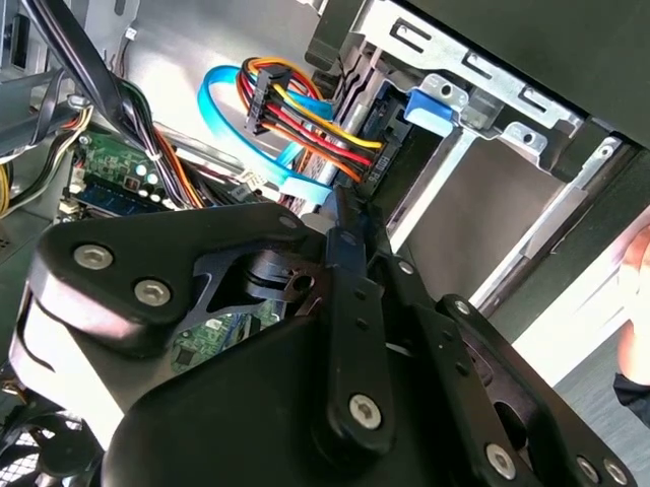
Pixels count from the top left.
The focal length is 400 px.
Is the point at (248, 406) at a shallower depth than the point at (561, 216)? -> Yep.
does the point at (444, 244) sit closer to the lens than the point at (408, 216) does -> Nope.
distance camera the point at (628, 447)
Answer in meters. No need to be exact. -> The camera sees the point at (628, 447) at a depth of 1.91 m.
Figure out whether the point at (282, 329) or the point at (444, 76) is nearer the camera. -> Of the point at (444, 76) and the point at (282, 329), the one in front from the camera's view is the point at (282, 329).
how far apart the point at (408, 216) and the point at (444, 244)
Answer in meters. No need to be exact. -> The point at (444, 244) lies at a distance from the point at (408, 216) of about 0.10 m.
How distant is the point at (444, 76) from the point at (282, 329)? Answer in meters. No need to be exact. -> In the real scene, the point at (282, 329) and the point at (444, 76) are separated by 0.10 m, point to point.
